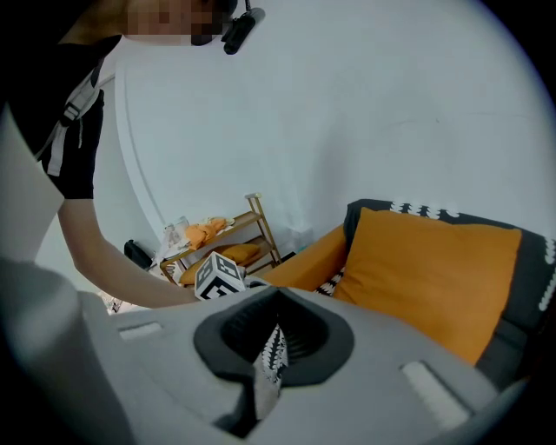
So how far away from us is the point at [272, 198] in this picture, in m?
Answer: About 1.110m from the camera.
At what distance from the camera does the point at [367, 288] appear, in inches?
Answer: Somewhere near 12.4in.
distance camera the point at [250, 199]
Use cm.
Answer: I'd estimate 97.5cm.
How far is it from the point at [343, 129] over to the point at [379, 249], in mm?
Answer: That's roughly 506mm.
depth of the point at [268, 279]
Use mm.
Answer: 477mm or so.
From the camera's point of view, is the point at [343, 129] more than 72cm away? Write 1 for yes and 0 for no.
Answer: 0
